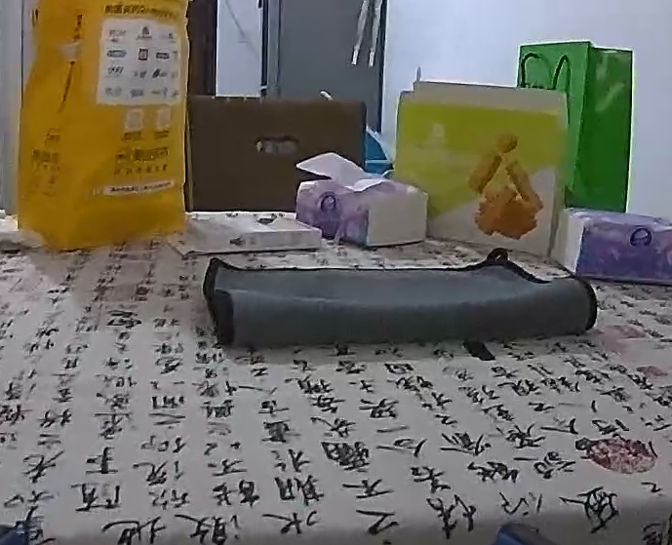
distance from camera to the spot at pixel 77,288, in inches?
23.6
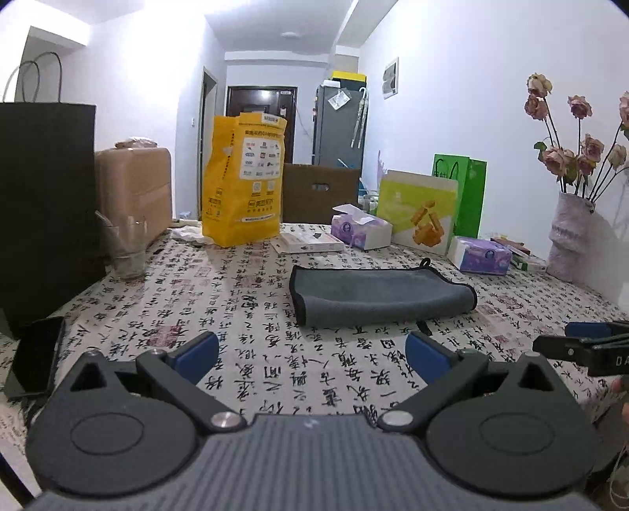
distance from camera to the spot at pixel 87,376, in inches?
2.7
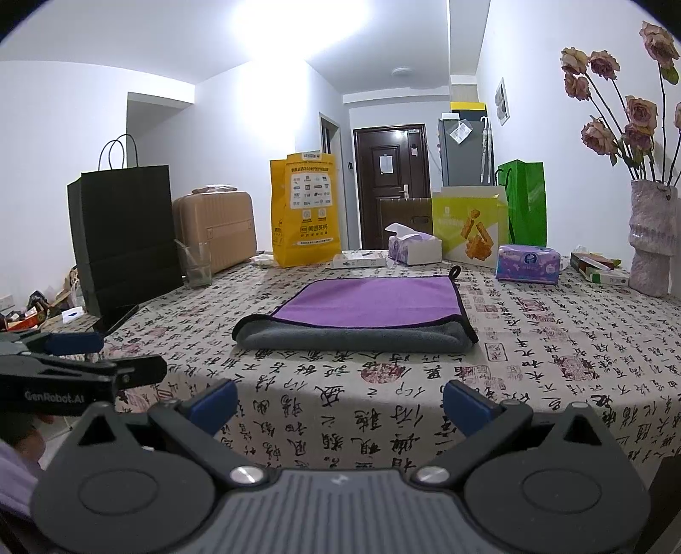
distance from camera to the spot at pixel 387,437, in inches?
10.2
